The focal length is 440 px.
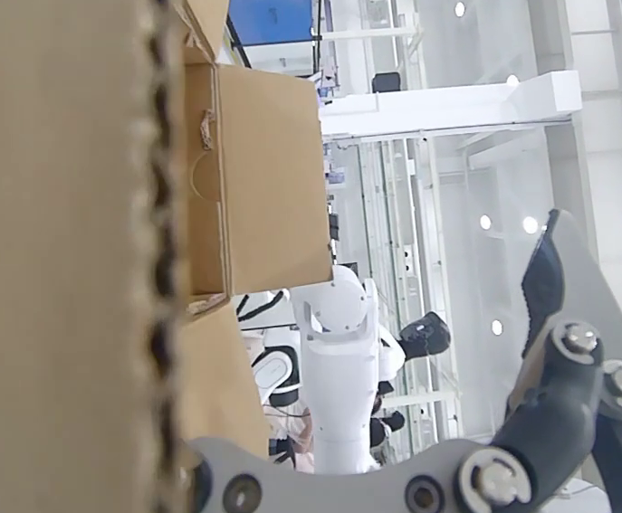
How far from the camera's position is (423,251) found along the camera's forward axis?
21.297 feet

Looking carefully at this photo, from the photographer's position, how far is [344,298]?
0.577 metres

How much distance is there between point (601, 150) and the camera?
450.1cm

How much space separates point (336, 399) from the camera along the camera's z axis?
600 mm

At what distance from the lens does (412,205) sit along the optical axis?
21.586ft

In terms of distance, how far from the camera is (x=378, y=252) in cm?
660.7
